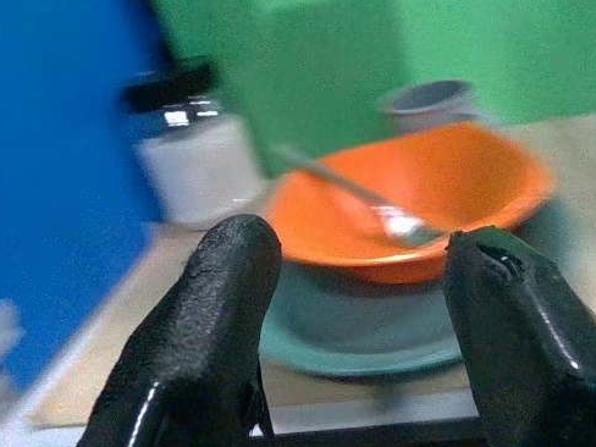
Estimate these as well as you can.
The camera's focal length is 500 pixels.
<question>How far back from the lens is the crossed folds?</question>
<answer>not found</answer>
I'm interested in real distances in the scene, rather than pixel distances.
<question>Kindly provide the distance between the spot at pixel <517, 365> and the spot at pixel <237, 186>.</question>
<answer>45.5 centimeters</answer>
